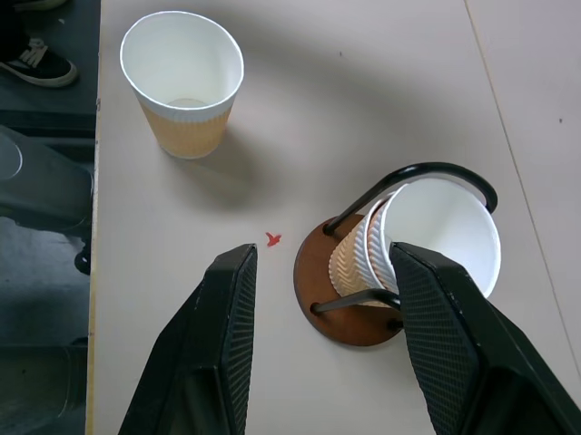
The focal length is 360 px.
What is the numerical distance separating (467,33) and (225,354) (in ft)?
1.59

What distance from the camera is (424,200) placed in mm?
202

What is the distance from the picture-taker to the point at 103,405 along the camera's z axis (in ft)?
0.77

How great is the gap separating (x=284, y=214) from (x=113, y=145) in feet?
0.49

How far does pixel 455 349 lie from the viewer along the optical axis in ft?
0.22

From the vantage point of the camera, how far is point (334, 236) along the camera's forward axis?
299 mm

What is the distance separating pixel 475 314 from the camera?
6.7 cm

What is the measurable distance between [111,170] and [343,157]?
0.20m

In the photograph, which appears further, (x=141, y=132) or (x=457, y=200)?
(x=141, y=132)

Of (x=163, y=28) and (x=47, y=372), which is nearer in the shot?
(x=163, y=28)

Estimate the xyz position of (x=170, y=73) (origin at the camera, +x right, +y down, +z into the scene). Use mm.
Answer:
(-92, -115, 286)

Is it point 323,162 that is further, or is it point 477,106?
point 477,106

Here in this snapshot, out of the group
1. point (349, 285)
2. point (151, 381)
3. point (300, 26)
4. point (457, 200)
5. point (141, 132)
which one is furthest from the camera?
point (300, 26)

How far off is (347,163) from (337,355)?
6.60 inches

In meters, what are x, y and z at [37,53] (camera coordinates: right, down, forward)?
(-0.633, -0.421, 0.906)

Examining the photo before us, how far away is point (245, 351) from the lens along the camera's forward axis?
7.8cm

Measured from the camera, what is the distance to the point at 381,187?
20.5cm

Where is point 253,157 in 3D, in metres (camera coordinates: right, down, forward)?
(-0.028, -0.052, 0.312)

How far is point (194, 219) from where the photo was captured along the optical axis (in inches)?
11.23

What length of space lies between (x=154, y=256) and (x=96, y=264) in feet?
0.13

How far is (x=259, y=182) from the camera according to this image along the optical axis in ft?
1.01

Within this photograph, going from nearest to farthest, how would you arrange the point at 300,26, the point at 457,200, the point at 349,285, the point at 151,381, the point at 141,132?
the point at 151,381 → the point at 457,200 → the point at 349,285 → the point at 141,132 → the point at 300,26

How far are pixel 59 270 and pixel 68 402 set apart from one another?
614 mm
